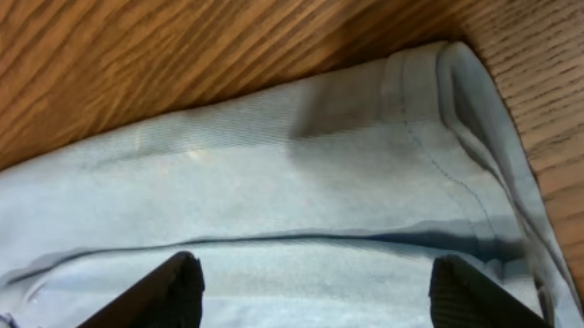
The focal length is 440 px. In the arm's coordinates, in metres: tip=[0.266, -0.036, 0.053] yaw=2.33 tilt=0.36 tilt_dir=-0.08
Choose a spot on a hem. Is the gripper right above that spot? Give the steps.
Hem: at (454, 105)
Where the gripper would land: (364, 121)
Gap right in the picture ≈ 0.025 m
Gap up in the picture ≈ 0.012 m
Picture right, in the arm's axes = (cos(yaw), sin(yaw)) = (cos(2.33), sin(2.33)) = (-0.688, 0.725)
Picture up, in the arm's axes = (-sin(yaw), cos(yaw)) = (-0.725, -0.688)
Move = gap right × picture right + gap up × picture up = 0.025 × (-0.688, 0.725) + 0.012 × (-0.725, -0.688) = (-0.026, 0.010) m
Target = tip + move = (0.266, -0.036) + (-0.026, 0.010) = (0.240, -0.026) m
Distance to move = √((-0.026)² + 0.010²) = 0.028 m
Lined up (within 0.02 m)? 0.028 ≥ 0.02, so no
